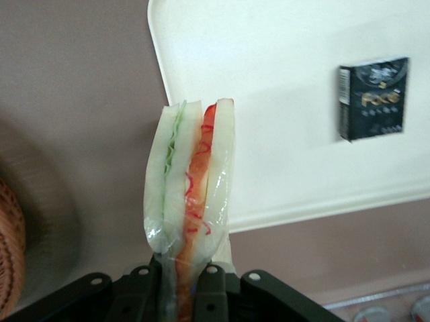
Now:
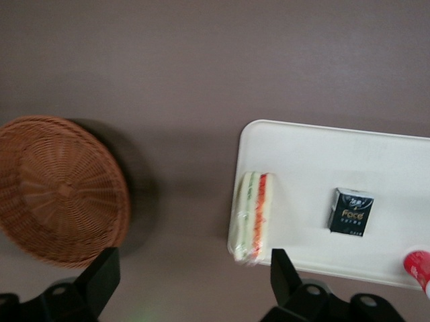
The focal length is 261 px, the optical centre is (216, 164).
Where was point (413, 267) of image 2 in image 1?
out of view
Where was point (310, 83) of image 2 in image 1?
out of view
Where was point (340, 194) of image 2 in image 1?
[352, 70]
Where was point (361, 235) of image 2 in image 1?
[399, 129]
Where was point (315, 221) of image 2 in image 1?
[320, 135]
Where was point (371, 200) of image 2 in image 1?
[406, 60]
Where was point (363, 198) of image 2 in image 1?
[391, 62]
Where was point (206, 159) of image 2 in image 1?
[112, 91]
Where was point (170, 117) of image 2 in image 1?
[16, 31]
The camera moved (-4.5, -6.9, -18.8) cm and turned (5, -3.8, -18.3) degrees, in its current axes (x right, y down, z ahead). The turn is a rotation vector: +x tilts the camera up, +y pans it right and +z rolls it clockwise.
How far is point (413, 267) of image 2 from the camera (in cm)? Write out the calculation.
In image 1: out of view, so can't triangulate
Depth by eye ≈ 43.3 cm
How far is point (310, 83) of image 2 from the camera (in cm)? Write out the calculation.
In image 1: out of view, so can't triangulate
Depth by eye ≈ 40.5 cm
